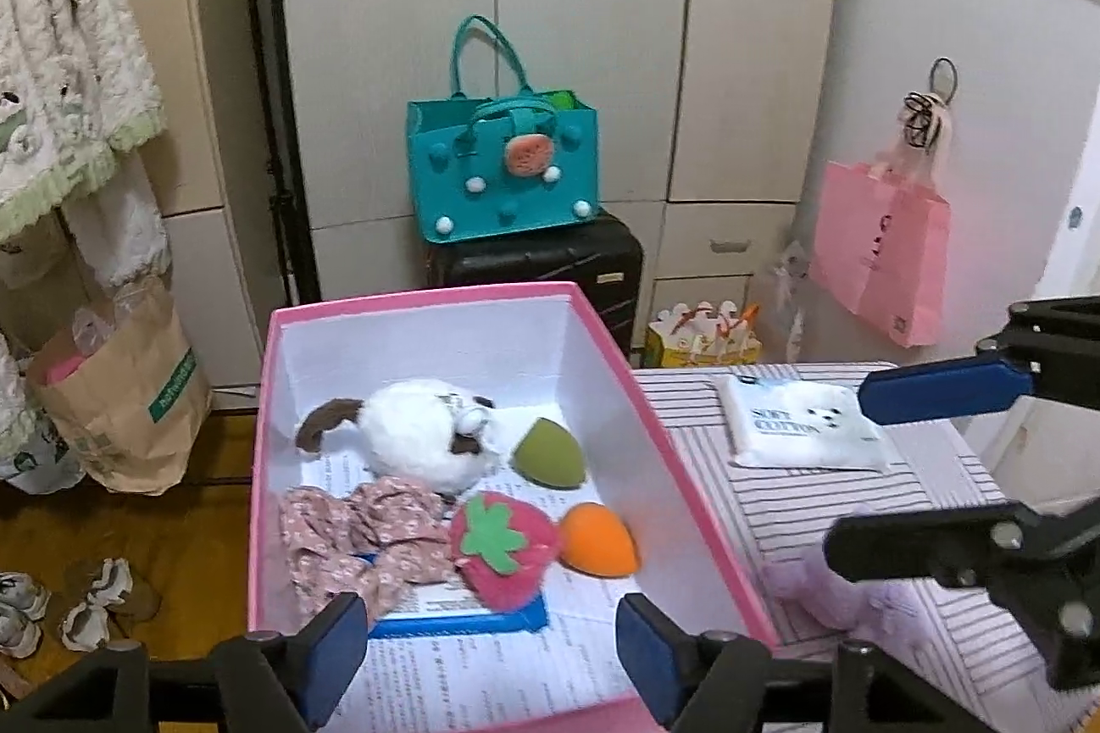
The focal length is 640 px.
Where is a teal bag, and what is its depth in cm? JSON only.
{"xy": [502, 164], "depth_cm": 90.1}
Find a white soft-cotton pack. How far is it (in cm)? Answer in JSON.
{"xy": [799, 431], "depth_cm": 45.0}
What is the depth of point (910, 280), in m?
0.846
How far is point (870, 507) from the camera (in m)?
0.423
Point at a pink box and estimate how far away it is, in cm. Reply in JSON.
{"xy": [689, 495], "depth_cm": 29.3}
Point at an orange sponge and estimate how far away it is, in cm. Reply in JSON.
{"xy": [600, 550], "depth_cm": 36.5}
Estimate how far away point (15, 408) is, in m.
0.747
